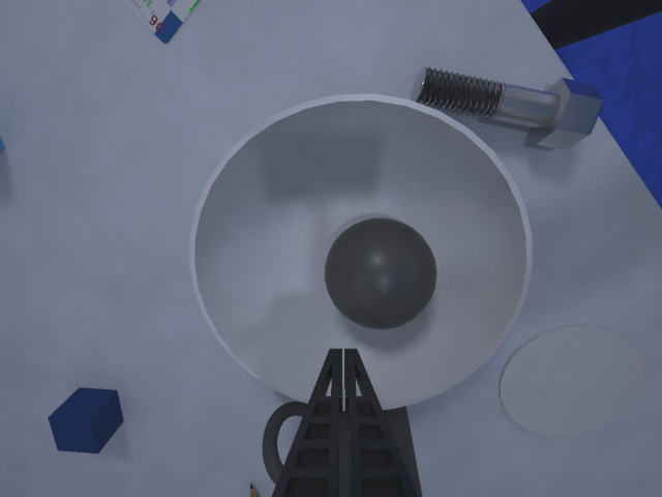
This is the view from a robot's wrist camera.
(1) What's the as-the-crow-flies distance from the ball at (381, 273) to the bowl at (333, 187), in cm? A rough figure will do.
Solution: ~8cm
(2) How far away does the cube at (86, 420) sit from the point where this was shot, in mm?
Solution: ~279mm
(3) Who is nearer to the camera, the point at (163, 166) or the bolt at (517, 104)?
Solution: The bolt at (517, 104)
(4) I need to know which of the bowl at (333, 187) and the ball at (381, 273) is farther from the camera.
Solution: The bowl
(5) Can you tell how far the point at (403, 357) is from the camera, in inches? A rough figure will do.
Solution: ~10in
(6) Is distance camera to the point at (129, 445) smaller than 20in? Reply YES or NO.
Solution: YES
